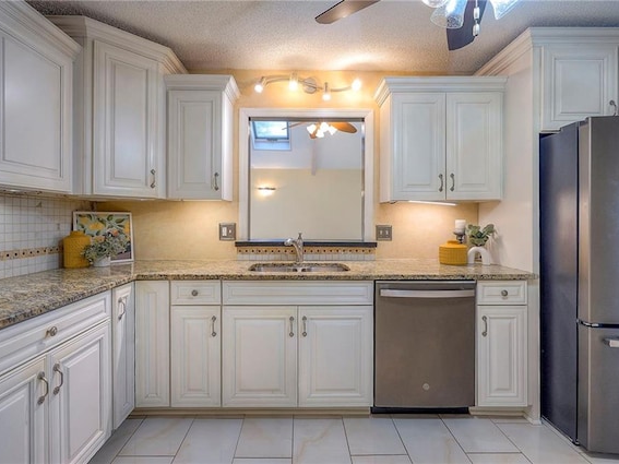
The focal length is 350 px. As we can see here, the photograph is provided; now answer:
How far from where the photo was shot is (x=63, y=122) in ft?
6.12

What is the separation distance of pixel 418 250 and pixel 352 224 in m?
0.56

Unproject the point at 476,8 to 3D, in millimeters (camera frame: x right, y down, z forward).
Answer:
(620, -832, 1297)

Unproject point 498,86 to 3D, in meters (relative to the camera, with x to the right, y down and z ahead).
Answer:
(1.27, -0.98, 2.35)

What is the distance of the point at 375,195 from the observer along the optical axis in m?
2.73

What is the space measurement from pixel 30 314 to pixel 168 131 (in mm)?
1471

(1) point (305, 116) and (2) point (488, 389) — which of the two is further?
(1) point (305, 116)

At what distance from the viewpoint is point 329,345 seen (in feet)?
6.85

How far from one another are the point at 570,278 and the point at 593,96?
3.62 ft

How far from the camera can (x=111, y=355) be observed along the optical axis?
5.86 feet

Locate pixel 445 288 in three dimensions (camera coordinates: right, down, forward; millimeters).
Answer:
(804, 335, 2058)

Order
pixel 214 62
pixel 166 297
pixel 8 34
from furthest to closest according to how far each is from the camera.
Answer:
pixel 214 62, pixel 166 297, pixel 8 34

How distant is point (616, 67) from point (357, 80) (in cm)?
154

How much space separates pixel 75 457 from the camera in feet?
4.83

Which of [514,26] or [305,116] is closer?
[514,26]

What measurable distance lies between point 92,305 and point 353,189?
75.1 inches

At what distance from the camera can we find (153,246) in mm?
2660

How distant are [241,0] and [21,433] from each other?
84.5 inches

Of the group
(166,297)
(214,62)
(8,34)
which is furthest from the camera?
(214,62)

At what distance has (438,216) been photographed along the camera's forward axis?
2.73 m

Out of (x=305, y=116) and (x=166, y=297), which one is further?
(x=305, y=116)

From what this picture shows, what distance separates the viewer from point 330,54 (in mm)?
2447

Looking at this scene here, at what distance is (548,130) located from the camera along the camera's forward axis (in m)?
2.08
